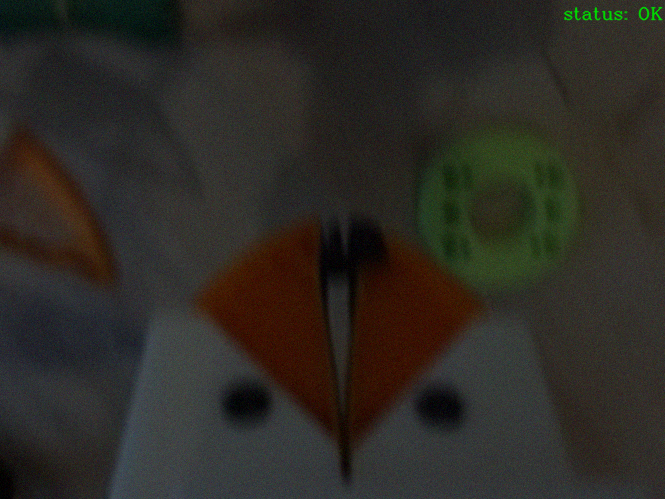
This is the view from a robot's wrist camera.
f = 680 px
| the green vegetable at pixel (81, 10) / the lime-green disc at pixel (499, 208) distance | 24.6 cm |
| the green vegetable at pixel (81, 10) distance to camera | 33.1 cm |
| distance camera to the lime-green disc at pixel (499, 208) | 39.4 cm |
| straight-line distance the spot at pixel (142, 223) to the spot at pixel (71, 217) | 16.0 cm |
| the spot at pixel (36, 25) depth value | 34.0 cm |
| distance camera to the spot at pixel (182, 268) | 39.7 cm |
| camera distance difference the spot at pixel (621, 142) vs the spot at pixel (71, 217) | 16.4 cm |
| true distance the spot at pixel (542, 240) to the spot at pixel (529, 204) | 2.2 cm |
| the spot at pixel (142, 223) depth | 38.8 cm |
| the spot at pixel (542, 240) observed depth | 38.7 cm |
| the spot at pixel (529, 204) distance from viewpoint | 38.5 cm |
